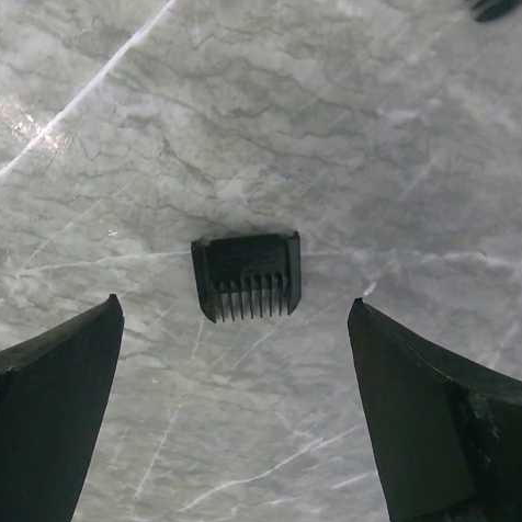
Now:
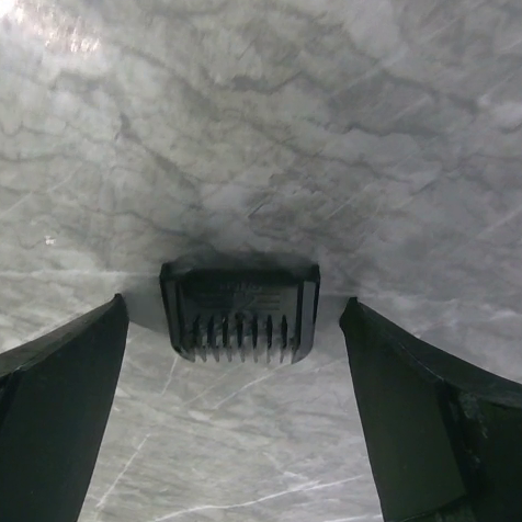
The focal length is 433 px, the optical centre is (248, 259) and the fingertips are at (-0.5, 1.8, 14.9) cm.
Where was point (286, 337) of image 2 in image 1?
[281, 292]
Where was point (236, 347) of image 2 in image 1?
[246, 306]
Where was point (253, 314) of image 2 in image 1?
[257, 273]
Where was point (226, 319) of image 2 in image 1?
[238, 282]
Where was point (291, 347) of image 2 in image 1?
[285, 300]
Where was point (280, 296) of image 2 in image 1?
[273, 252]
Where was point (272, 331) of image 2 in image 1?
[272, 289]
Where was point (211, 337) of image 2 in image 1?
[228, 300]
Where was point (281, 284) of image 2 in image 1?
[273, 244]
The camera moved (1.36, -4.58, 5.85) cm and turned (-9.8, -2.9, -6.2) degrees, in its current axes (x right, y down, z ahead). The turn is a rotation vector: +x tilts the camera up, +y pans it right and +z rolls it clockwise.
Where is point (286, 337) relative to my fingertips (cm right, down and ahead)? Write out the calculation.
Same point in image 1: (281, 292)
Lens distortion: small
With the camera's turn undone = (281, 292) rotated by (9.8, 2.9, 6.2) degrees = (303, 222)
Shift in y = 222 - 337 = -115 px
Pixels from centre = 222 - 259 = -37 px
Depth = (focal length · move down - pixels from centre · move ahead) / shift = (433 · (-4.58) - (-37) · 5.85) / (-115) = (-1983.14 - (-216.45)) / (-115) = -1766.69 / (-115) = 15.4 cm
Right of the camera = (x - centre x) · depth / focal length = (286 - 248) · 15.4 / 433 = 1.4 cm
Down from the camera = (y - centre y) · depth / focal length = (337 - 259) · 15.4 / 433 = 2.8 cm
From the fingertips = (right, down, depth) - fingertips = (1.4, 2.8, 15.4) - (-0.5, 1.8, 14.9) = (1.9, 1.0, 0.5) cm
Between the fingers? yes
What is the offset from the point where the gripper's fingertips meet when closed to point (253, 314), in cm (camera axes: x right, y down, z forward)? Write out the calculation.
Same point in image 1: (257, 273)
Lens distortion: small
With the camera's turn undone = (257, 273) rotated by (9.8, 2.9, 6.2) degrees = (282, 201)
Shift in y = 201 - 314 = -113 px
Pixels from centre = 201 - 259 = -58 px
Depth = (focal length · move down - pixels from centre · move ahead) / shift = (433 · (-4.58) - (-58) · 5.85) / (-113) = (-1983.14 - (-339.3)) / (-113) = -1643.84 / (-113) = 14.5 cm
Right of the camera = (x - centre x) · depth / focal length = (253 - 248) · 14.5 / 433 = 0.2 cm
Down from the camera = (y - centre y) · depth / focal length = (314 - 259) · 14.5 / 433 = 1.8 cm
From the fingertips = (right, down, depth) - fingertips = (0.2, 1.8, 14.5) - (-0.5, 1.8, 14.9) = (0.7, 0.0, -0.4) cm
Between the fingers? yes
